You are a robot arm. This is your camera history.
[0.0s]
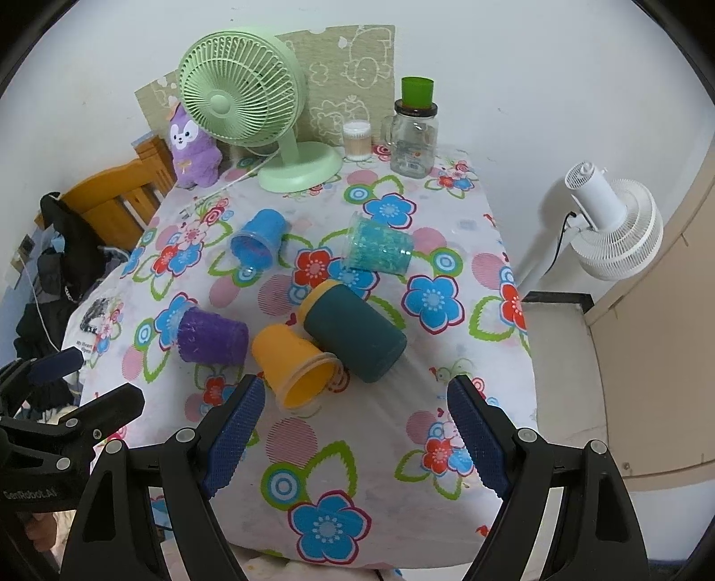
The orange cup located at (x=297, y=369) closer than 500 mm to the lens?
yes
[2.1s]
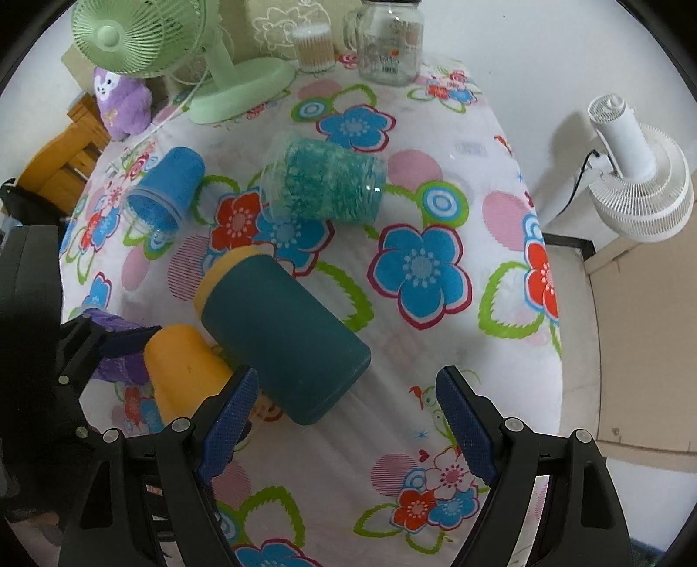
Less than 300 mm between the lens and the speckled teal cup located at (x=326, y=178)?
yes
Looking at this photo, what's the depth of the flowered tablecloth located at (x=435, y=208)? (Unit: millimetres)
211 mm or so.
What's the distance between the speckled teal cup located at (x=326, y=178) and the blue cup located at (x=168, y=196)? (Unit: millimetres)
roughly 140 mm
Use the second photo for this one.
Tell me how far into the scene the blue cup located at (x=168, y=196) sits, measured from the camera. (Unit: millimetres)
180 mm or so.
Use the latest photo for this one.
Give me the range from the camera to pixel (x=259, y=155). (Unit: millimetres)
248 mm or so.
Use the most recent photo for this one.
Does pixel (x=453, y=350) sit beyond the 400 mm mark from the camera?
no
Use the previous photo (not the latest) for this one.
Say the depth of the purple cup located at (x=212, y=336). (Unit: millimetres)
Approximately 273 mm.
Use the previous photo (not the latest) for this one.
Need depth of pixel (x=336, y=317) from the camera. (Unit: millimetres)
I'd estimate 276 mm.
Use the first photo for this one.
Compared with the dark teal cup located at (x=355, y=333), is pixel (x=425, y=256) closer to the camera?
no
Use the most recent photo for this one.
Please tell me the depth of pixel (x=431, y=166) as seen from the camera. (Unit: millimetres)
Around 224 mm.
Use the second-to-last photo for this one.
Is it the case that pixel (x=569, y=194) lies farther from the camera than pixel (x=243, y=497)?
yes
